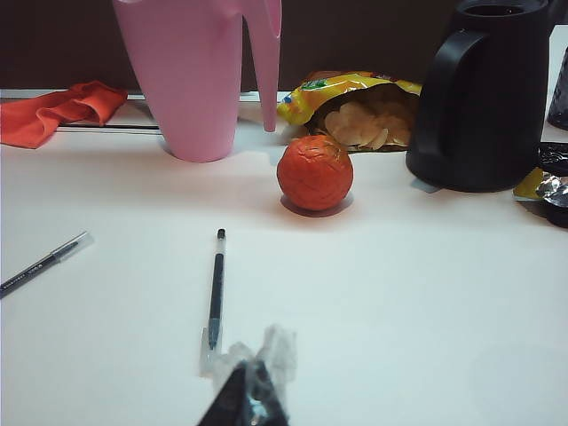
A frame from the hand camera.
I want to know the distance between the gripper fingertips and the pen at (214,326). Use m. -> Approximately 0.193 meters.
